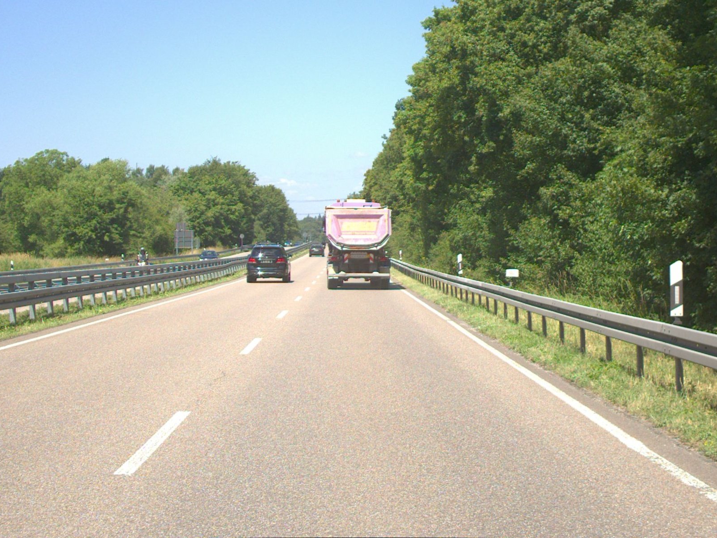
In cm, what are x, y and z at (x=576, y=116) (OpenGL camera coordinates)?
(530, 368, -3732)

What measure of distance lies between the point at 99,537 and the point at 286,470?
2620mm

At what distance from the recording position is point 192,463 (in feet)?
35.0

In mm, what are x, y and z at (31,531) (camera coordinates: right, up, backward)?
(-1754, -1396, -8226)

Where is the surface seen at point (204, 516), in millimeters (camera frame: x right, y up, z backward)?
(-873, -1393, -8709)

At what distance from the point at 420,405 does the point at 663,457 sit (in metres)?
3.89

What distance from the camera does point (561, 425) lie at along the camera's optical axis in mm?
13320

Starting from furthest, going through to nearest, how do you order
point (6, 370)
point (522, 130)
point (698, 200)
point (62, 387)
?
point (522, 130)
point (698, 200)
point (6, 370)
point (62, 387)

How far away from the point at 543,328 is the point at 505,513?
60.7 ft

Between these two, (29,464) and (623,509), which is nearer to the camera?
(623,509)

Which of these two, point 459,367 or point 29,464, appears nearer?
point 29,464

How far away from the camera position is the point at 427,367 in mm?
19795

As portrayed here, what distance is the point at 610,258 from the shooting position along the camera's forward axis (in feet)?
108

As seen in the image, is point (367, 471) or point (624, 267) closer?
point (367, 471)

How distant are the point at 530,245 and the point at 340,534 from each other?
43.2 m

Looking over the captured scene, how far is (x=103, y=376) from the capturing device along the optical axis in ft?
59.0

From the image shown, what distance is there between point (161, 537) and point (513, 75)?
1519 inches

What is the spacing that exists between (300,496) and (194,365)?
10490 mm

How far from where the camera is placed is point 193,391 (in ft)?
52.6

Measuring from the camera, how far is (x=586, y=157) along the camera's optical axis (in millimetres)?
37213

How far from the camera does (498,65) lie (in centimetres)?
4577

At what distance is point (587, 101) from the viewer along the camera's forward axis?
3685 centimetres

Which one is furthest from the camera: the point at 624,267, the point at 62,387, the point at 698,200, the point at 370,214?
the point at 370,214
